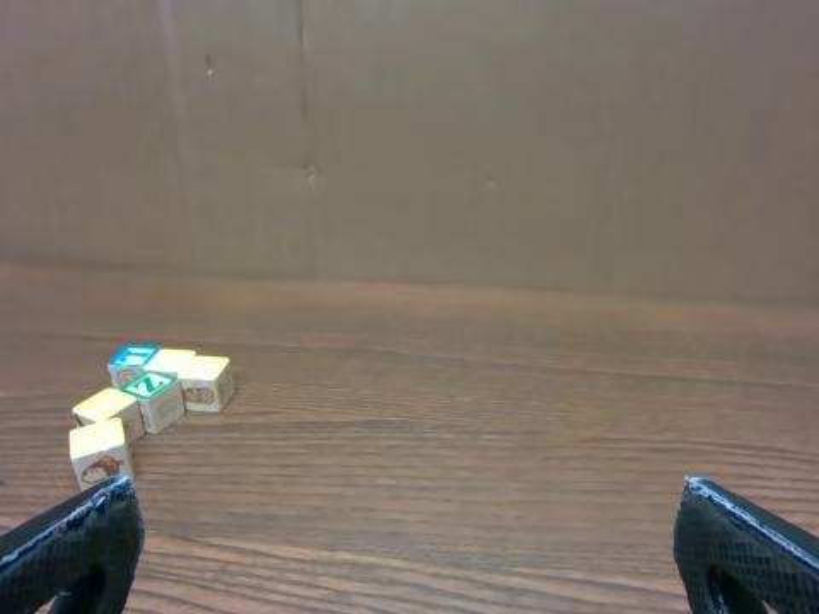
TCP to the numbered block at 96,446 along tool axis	196 mm
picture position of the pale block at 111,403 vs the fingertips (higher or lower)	Higher
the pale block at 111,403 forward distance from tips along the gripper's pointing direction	239 mm
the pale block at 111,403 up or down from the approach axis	Down
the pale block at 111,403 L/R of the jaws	Left
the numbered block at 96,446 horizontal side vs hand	Left
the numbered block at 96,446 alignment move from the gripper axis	Left 189 mm, down 146 mm
